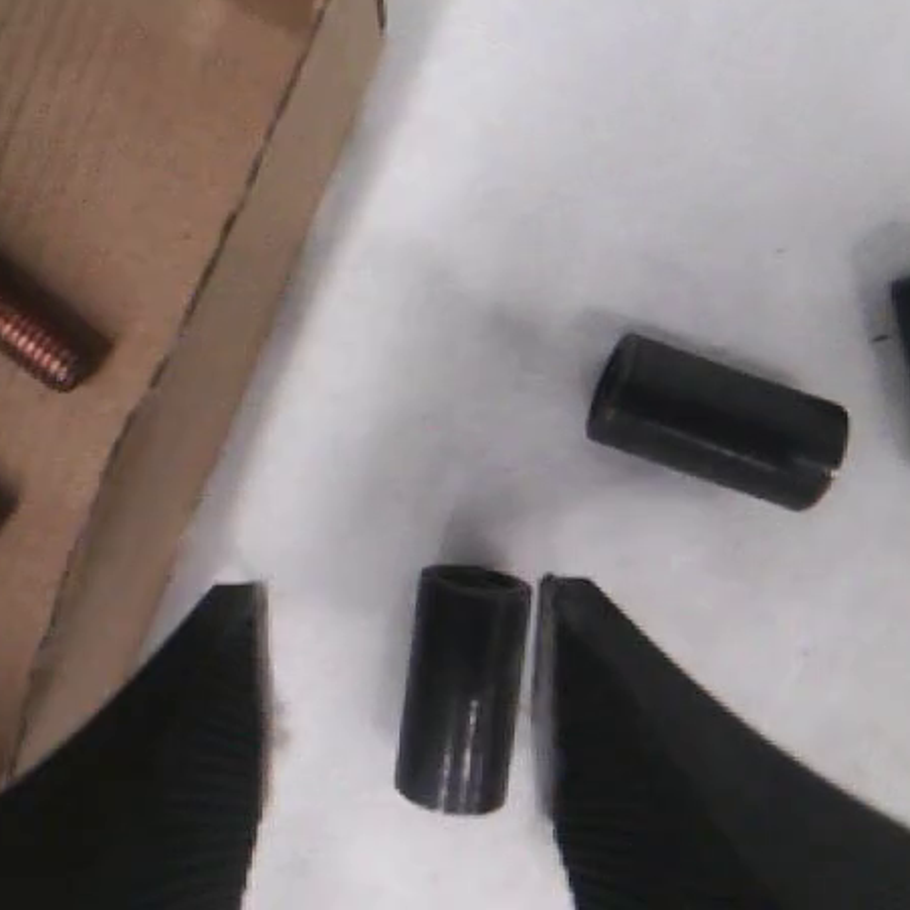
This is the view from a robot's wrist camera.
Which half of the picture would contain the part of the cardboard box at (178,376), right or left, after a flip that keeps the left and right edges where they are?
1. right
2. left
2.
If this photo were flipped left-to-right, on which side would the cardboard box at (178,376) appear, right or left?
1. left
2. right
2.
